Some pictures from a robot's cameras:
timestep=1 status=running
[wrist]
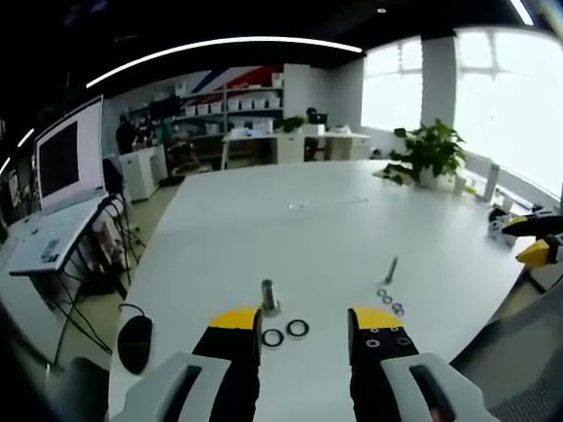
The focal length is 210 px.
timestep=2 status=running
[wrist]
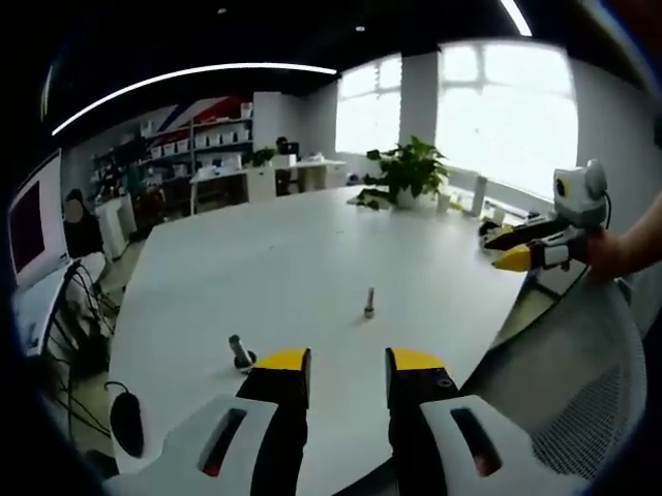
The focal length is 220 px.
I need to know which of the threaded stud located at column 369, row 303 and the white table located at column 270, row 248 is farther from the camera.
The white table
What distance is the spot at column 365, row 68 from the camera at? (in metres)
~2.778 meters
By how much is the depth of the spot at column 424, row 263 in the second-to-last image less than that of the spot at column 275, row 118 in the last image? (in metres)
3.922 meters
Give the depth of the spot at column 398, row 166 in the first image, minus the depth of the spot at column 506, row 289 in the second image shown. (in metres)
0.403 meters
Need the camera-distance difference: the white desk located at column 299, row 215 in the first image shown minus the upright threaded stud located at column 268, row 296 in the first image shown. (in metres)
~0.326 meters
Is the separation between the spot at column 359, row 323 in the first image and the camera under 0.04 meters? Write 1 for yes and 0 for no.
0
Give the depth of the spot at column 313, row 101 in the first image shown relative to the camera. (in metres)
~4.786 meters
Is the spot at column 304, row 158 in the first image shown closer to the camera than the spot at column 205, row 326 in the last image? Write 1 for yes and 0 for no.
0
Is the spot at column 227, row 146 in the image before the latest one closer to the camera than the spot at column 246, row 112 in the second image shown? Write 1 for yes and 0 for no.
1
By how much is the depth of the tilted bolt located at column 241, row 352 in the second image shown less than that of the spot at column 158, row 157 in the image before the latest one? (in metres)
2.936 meters
